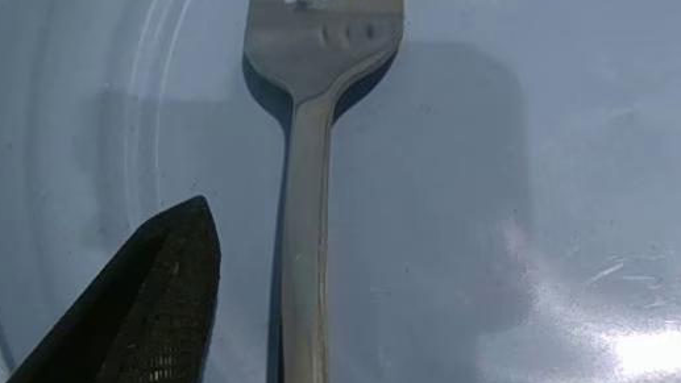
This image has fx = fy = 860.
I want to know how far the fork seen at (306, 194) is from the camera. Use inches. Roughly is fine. The camera is 5 in from the fork seen at (306, 194).
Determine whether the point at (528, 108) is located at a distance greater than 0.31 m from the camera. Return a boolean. False
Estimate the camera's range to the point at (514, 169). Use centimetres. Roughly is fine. Maybe 14 cm.
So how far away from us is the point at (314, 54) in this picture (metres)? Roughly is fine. It's roughly 0.15 m from the lens.
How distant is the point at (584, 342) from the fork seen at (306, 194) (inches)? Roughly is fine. My estimate is 2 in.
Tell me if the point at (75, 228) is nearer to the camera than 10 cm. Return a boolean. False
